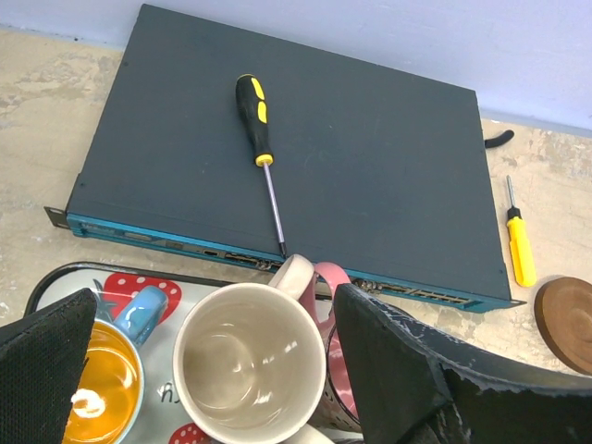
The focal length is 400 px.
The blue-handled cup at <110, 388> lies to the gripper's left.
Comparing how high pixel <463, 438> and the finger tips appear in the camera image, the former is lower.
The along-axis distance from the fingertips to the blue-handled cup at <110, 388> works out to 0.008 m.
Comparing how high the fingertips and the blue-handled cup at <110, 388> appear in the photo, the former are higher.
